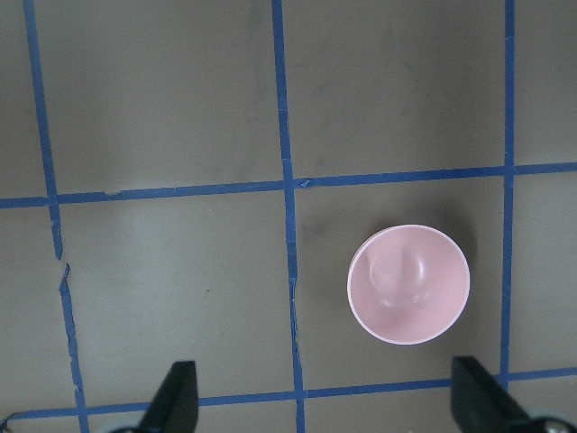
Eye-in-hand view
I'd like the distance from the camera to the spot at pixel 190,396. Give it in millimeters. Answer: The spot at pixel 190,396 sits about 137mm away.
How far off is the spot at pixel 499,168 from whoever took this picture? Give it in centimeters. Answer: It's about 44.9cm away.
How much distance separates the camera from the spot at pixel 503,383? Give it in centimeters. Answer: 48.8cm, roughly.
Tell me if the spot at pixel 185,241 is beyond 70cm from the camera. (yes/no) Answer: No.
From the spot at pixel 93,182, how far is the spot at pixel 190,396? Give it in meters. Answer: It comes to 0.354m.
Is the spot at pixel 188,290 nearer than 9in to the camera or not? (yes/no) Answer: No.
